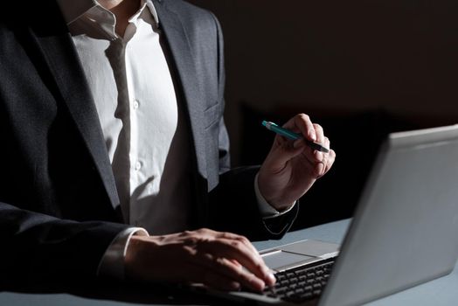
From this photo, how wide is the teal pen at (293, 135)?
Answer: 0.01 m.
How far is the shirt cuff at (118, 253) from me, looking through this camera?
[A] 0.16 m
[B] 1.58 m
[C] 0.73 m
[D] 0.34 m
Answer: [B] 1.58 m
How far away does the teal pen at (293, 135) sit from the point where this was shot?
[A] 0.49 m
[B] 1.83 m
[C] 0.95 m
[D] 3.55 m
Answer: [B] 1.83 m
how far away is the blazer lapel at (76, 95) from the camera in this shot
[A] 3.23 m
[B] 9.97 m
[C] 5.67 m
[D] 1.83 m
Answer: [D] 1.83 m
